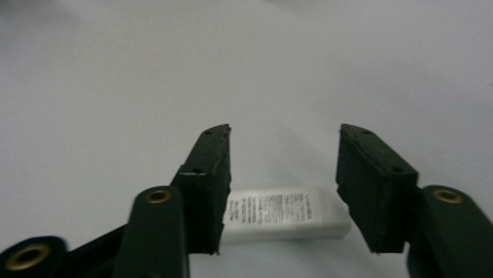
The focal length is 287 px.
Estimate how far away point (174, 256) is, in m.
0.05
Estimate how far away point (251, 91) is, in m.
0.18
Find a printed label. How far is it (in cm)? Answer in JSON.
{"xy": [280, 212], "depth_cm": 12.2}
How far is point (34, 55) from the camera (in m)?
0.23
